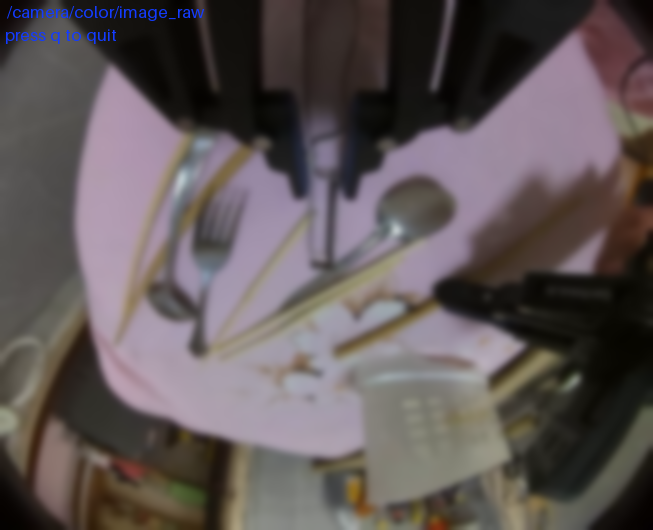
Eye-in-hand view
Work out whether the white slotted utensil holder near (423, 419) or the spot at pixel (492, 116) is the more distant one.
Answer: The white slotted utensil holder near (423, 419)
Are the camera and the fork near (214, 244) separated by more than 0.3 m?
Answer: No
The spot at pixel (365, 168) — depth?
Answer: About 0.094 m
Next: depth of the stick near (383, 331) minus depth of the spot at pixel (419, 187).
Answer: About 0.065 m
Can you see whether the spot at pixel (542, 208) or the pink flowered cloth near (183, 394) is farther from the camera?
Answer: The pink flowered cloth near (183, 394)
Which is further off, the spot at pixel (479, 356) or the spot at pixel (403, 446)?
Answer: The spot at pixel (479, 356)
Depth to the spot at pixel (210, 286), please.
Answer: About 0.160 m
